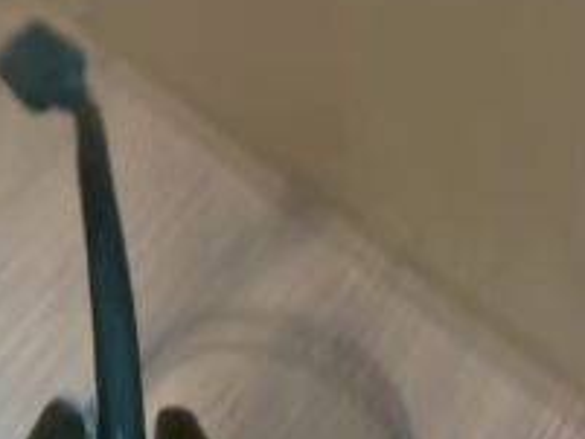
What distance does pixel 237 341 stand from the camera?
0.466 metres

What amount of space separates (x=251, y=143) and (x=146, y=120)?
0.056 meters

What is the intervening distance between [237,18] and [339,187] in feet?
0.363

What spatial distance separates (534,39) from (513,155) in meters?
0.072

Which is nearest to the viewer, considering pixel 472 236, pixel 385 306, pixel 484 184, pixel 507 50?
pixel 507 50

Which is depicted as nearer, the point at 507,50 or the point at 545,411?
the point at 507,50

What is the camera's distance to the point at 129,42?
0.492 meters

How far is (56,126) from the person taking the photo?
476mm

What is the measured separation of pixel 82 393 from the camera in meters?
0.440

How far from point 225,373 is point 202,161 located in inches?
4.26

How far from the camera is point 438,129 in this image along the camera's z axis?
0.404 metres

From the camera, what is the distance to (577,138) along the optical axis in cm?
35.7

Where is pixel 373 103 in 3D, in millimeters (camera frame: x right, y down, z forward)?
(34, -51, 415)

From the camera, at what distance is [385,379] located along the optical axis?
47.9 centimetres

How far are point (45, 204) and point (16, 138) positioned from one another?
39mm

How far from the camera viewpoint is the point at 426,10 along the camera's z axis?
343 millimetres

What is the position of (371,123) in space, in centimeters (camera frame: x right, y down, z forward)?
(3.4, -4.4, 43.0)

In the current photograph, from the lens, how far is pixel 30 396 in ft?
1.424

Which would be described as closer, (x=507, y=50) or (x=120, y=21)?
(x=507, y=50)

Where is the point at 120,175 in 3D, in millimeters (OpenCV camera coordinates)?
(-88, -22, 478)

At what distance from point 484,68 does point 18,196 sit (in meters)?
0.236

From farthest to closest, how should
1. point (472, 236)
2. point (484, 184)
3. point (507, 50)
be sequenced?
point (472, 236) → point (484, 184) → point (507, 50)
